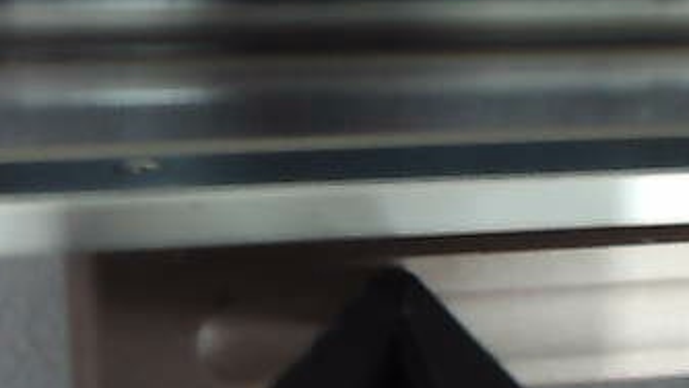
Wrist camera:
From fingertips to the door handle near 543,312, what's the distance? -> 0.075m.
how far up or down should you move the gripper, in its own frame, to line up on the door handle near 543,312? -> Down: 0.034m.
